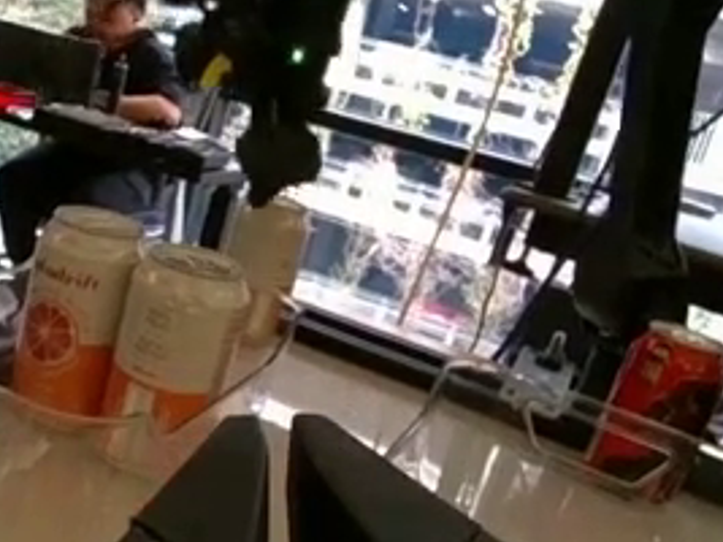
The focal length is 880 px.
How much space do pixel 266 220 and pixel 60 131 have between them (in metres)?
1.70

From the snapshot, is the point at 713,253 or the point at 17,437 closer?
the point at 17,437

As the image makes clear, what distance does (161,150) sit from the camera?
2200mm

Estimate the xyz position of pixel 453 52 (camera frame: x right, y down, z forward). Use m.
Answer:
(0.311, -0.795, 3.374)

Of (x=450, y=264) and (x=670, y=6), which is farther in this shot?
(x=450, y=264)

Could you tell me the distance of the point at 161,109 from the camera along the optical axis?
2.61 meters

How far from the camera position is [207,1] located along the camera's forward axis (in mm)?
589

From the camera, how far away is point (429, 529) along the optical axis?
7.4 cm

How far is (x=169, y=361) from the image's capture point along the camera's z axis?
45.0 centimetres

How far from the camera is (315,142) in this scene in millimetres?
619

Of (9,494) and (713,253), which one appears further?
(713,253)

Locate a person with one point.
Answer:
[109, 36]

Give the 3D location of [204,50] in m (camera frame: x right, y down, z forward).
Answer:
(-0.112, -0.155, 0.613)

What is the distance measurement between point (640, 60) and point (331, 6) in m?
0.24

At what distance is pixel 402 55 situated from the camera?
11.171 ft

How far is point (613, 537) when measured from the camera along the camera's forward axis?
61.0cm

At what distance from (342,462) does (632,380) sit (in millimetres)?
637

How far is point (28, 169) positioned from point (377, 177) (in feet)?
4.44
